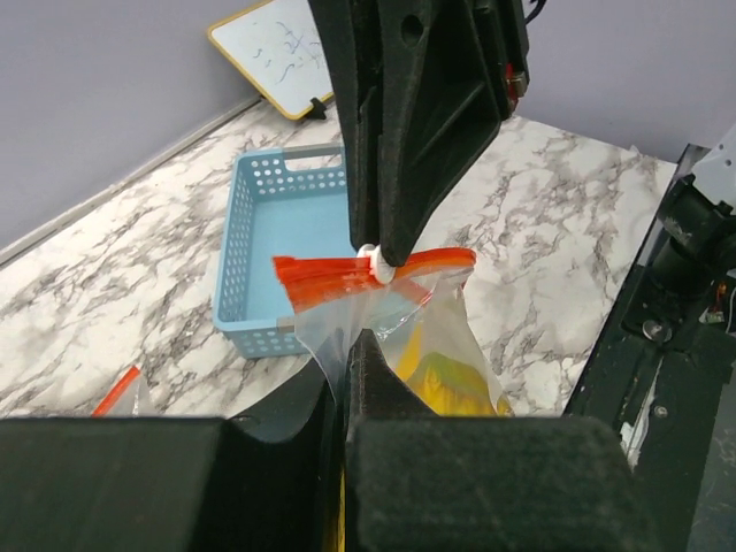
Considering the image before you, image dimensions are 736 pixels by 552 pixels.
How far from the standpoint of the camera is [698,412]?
1.470 feet

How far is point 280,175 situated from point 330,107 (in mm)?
293

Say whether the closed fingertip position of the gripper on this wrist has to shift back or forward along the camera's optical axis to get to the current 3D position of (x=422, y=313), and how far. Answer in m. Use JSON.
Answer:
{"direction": "forward", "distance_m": 0.051}

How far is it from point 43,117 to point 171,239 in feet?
0.788

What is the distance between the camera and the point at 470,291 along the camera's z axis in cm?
55.7

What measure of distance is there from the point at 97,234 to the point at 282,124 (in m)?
0.358

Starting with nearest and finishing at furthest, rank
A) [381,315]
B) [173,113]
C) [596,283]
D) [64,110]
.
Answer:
[381,315] → [596,283] → [64,110] → [173,113]

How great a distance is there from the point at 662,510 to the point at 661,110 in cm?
59.4

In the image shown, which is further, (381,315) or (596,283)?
(596,283)

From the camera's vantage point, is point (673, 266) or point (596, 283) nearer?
point (673, 266)

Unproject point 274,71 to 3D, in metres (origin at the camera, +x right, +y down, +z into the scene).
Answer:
(-0.171, -0.368, 0.785)

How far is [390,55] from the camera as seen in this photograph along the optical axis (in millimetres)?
151

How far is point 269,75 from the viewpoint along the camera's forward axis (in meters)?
0.779

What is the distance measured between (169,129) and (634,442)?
2.686 ft

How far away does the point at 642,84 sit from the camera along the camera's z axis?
691mm

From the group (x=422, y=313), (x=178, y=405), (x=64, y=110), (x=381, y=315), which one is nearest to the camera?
(x=381, y=315)

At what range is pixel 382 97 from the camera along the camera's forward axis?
16.4cm

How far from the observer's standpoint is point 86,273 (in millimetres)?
603

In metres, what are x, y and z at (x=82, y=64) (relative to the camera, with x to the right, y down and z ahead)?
(-0.407, -0.305, 0.626)

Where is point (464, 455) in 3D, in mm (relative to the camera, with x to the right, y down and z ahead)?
(6, 12, 32)

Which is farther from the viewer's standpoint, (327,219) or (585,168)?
(585,168)

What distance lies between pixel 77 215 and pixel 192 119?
0.862 feet

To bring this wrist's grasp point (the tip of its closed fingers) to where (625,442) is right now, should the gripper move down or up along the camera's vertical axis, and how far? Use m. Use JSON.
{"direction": "down", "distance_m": 0.137}

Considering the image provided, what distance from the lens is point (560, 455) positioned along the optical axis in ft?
0.103

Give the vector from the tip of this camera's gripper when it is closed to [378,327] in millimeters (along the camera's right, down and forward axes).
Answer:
(10, -2, 20)

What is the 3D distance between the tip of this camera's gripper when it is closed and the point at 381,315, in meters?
0.026

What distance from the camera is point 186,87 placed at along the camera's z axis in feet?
2.534
